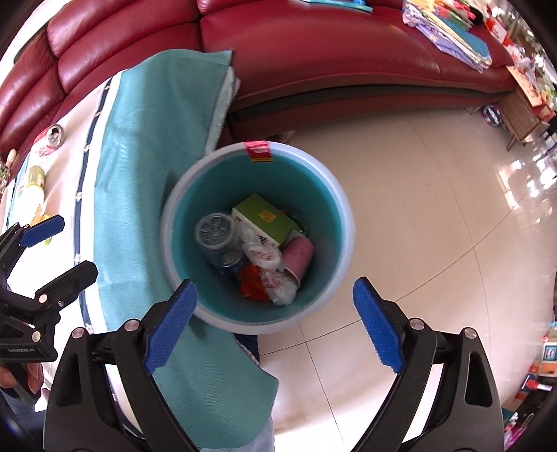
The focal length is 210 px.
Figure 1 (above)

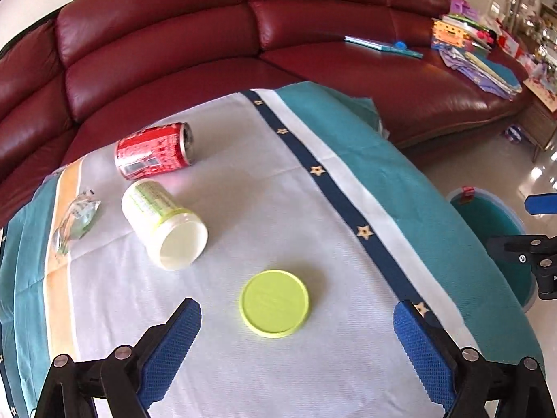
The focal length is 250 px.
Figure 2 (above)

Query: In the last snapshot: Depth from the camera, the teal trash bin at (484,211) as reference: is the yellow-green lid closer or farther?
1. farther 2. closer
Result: 2
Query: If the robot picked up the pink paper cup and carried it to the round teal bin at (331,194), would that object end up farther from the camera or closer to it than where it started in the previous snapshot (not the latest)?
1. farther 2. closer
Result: 2
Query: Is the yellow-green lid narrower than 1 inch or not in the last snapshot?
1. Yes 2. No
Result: 2
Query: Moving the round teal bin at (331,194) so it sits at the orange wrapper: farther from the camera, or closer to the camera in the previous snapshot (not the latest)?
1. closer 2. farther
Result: 2
